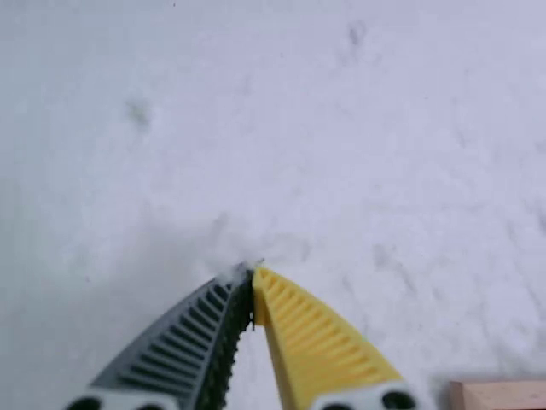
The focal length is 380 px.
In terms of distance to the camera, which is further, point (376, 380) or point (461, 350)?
point (461, 350)

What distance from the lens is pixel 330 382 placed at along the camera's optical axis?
0.084m

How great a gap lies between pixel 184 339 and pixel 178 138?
10.4cm

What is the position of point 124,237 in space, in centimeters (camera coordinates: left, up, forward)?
(6.0, -1.3, 15.6)

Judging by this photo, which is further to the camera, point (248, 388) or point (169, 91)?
point (169, 91)

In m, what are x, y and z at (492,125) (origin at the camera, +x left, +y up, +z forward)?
(-0.108, 0.039, 0.190)

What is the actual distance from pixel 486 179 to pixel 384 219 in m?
0.054

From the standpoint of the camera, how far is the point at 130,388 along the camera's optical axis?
7.9cm

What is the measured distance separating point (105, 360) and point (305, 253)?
8.5 centimetres

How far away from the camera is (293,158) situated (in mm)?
176

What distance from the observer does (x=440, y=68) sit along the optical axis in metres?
0.202

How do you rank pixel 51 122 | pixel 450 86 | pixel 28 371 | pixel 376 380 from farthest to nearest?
pixel 450 86, pixel 51 122, pixel 28 371, pixel 376 380

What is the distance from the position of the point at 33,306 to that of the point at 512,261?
19.3 centimetres

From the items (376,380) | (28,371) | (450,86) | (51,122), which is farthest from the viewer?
(450,86)

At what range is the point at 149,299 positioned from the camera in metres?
0.148

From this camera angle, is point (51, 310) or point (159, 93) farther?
point (159, 93)

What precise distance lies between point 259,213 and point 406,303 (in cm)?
7.0

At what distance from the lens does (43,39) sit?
187 mm

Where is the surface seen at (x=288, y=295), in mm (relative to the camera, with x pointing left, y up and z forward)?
(-5, -27, 117)

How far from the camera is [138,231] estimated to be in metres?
0.157

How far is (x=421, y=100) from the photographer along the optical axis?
0.193 metres

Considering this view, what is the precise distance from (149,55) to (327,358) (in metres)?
0.165

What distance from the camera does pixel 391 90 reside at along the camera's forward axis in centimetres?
19.4
